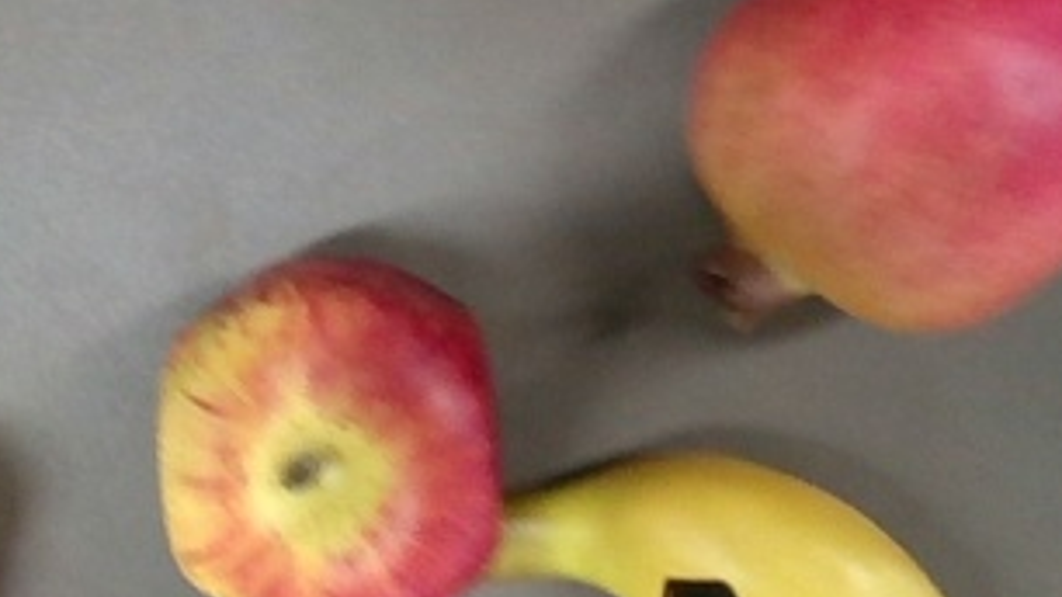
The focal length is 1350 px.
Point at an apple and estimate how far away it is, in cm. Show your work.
Position in the image: (324, 397)
Edge pixels: (161, 458), (498, 441)
Apparent size = √((498 − 161)² + (458 − 441)²) = 337 px
Real size ≈ 5.9 cm
Depth = focal length × real size / apparent size = 1350 × 5.9 / 337 = 23.6 cm
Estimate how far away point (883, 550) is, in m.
0.264
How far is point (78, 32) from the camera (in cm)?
30.1
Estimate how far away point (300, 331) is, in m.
0.238
